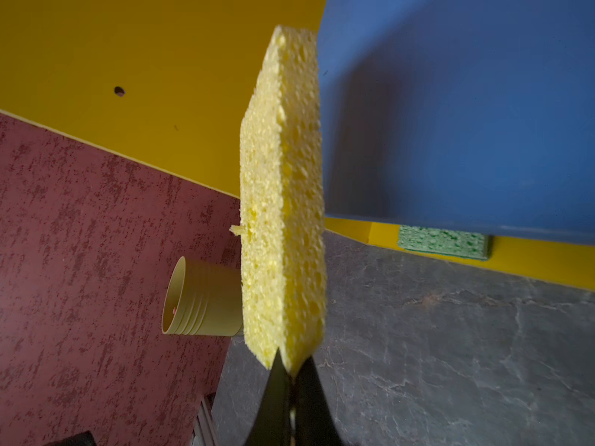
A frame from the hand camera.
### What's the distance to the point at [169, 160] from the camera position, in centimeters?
17.6 cm.

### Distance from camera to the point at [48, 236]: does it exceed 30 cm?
Yes.

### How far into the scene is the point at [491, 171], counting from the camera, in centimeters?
8.9 cm.

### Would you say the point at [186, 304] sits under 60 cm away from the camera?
Yes.

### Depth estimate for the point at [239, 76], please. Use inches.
7.8 in.

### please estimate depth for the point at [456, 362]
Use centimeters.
20.8 cm.

